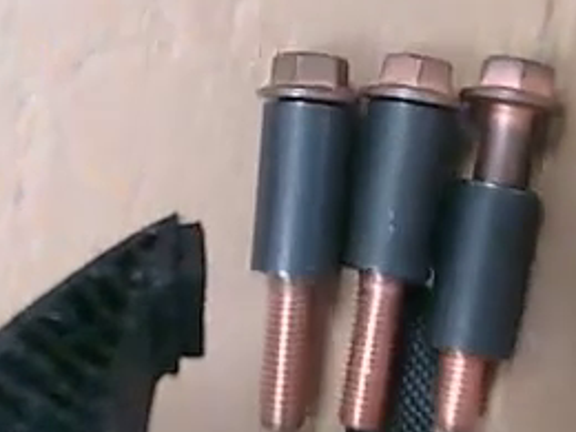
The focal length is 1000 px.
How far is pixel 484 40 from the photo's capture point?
20.7cm

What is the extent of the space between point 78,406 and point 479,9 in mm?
137

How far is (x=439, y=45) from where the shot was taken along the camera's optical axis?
20.6 centimetres

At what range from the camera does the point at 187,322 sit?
12.3 cm

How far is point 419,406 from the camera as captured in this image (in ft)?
0.680

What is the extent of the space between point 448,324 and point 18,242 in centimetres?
8.8

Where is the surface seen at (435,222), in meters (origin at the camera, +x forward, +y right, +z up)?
(0.198, 0.029, -0.001)

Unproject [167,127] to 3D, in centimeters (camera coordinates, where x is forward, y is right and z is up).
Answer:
(20.6, -2.5, 1.8)

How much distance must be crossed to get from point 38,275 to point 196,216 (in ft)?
0.112

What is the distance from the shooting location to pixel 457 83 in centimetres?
20.6

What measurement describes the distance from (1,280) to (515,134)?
0.107 meters

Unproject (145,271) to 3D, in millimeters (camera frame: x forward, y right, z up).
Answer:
(120, -17, -7)

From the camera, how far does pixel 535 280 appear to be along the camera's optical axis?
199mm

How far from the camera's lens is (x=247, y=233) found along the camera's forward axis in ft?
0.678

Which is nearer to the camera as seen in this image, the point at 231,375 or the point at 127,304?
the point at 127,304

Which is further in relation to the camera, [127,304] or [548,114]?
[548,114]

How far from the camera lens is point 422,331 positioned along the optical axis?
20.6 cm

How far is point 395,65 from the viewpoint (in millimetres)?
194

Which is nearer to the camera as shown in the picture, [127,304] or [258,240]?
[127,304]

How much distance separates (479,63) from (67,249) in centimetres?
9.3
